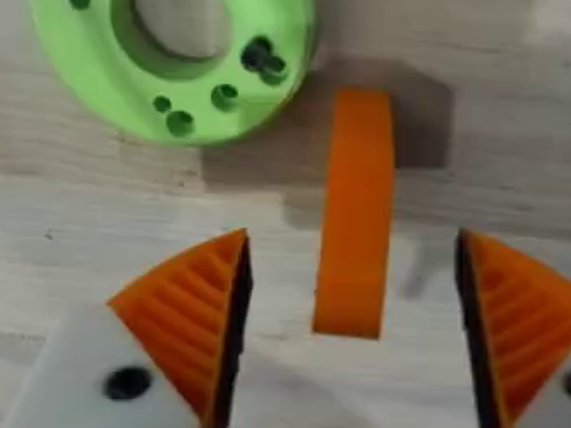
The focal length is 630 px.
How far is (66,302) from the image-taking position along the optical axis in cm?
30.1

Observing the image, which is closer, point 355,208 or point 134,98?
point 355,208

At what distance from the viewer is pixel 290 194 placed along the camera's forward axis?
25.5cm

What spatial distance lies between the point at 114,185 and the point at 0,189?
0.047m

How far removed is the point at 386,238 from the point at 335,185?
2.2cm

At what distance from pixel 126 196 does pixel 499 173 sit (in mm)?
151

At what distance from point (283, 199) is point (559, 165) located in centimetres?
10.9

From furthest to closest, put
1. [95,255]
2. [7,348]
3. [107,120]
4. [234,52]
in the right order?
[7,348], [95,255], [107,120], [234,52]

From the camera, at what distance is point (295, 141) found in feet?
0.791

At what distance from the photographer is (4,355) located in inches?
12.83

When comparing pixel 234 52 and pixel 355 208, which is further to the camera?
pixel 234 52

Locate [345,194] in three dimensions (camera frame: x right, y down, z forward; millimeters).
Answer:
(18, -6, 181)

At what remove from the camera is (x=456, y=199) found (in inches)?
9.74

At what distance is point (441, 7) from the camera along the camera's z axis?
20.7 cm

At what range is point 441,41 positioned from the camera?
0.214 m

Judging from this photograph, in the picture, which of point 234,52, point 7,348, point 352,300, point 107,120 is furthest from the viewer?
point 7,348

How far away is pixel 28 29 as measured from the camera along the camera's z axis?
0.229 m

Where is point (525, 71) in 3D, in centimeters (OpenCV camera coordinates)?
(8.5, -5.1, 21.6)

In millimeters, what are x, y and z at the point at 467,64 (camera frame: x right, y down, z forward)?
(64, -53, 217)

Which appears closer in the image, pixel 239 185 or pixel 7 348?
pixel 239 185

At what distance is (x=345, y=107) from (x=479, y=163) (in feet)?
0.210

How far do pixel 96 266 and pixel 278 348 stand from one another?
3.63 inches

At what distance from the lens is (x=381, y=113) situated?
207 mm
